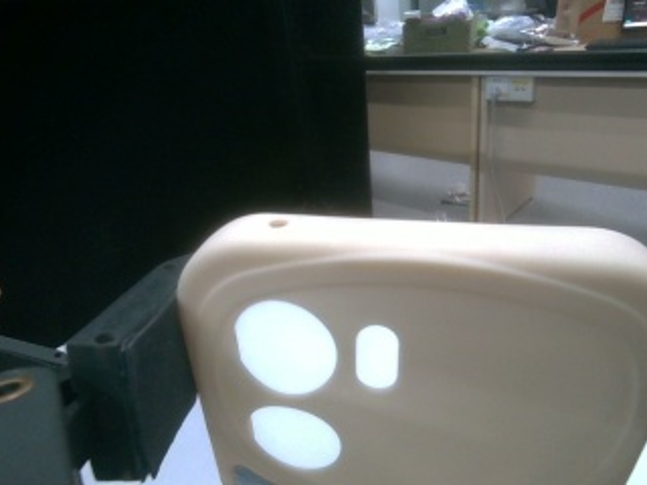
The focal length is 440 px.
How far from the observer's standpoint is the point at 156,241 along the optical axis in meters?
1.158

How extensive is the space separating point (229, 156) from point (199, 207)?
19.0 cm

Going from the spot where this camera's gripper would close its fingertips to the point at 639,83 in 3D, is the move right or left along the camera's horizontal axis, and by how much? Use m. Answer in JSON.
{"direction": "right", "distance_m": 0.944}

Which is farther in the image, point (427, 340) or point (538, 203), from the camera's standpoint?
point (538, 203)

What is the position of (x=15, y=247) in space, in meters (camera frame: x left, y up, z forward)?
(0.602, -0.010, 0.906)

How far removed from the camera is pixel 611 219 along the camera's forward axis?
1.879 metres

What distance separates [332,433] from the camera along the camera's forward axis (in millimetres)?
82

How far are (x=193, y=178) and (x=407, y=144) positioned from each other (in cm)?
104.7

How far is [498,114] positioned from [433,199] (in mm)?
752

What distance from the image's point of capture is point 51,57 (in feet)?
2.995

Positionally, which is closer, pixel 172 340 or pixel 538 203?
pixel 172 340

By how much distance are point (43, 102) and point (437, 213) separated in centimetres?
166.6

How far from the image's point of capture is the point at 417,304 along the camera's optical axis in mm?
69

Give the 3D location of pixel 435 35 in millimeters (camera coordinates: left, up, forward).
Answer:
(-425, 783, 1627)

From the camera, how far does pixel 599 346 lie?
0.210 ft

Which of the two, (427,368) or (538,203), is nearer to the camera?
(427,368)

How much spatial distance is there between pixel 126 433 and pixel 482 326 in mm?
58

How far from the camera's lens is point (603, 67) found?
0.872 m

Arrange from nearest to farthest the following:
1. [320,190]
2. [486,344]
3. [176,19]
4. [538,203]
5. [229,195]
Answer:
[486,344] < [176,19] < [229,195] < [320,190] < [538,203]

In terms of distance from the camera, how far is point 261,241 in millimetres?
73

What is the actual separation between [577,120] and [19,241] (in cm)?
159.1

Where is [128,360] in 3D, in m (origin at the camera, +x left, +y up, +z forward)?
(0.029, -0.018, 0.067)

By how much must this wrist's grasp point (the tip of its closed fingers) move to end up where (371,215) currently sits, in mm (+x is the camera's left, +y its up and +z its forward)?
(-156, 105, 1468)

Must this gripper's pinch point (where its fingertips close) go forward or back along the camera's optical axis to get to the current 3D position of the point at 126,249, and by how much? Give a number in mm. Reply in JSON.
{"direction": "forward", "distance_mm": 982}

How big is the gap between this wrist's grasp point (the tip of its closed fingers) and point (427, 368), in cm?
4.2

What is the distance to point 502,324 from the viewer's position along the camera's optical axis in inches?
2.61

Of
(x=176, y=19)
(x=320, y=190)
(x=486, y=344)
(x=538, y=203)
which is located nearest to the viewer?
(x=486, y=344)
